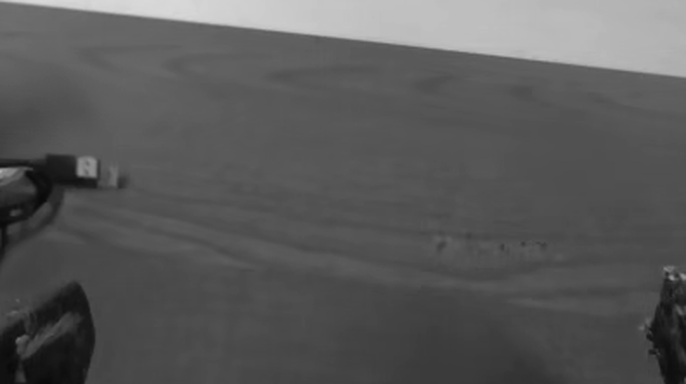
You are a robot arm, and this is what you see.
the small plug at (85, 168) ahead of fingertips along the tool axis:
25.3 centimetres
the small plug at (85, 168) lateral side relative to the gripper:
left
